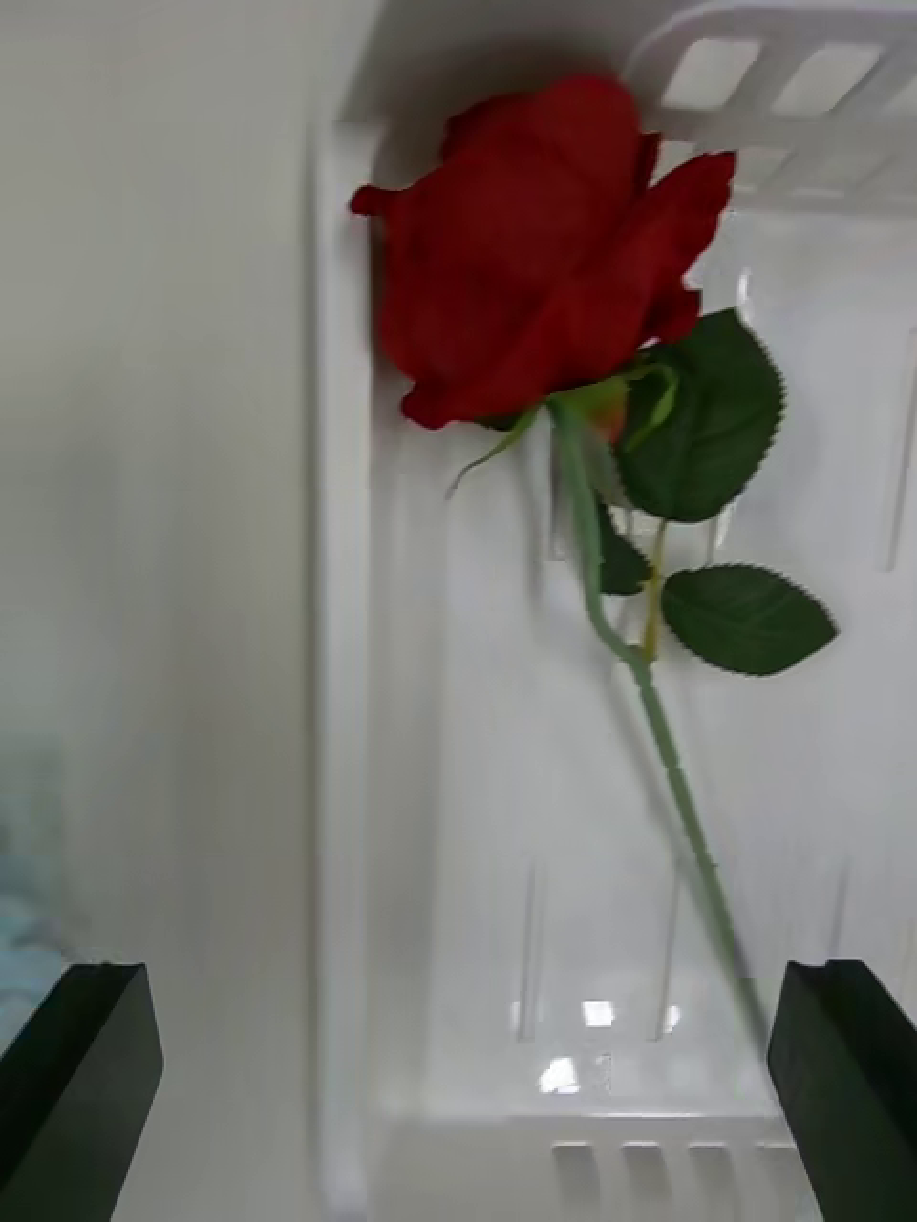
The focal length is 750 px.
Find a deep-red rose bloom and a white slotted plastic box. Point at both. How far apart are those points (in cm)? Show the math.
Deep-red rose bloom: pixel (530, 249), depth ≈ 15.5 cm
White slotted plastic box: pixel (514, 957), depth ≈ 27.1 cm
Gap in the image plane ≈ 20.1 cm
Depth gap = 27.1 − 15.5 = 11.6 cm
Total distance = √(gap in the image plane² + depth gap²) = √(20.1² + 11.6²) = 23.2 cm
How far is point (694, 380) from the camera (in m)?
0.19
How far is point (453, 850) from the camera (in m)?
0.26
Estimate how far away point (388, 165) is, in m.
0.19
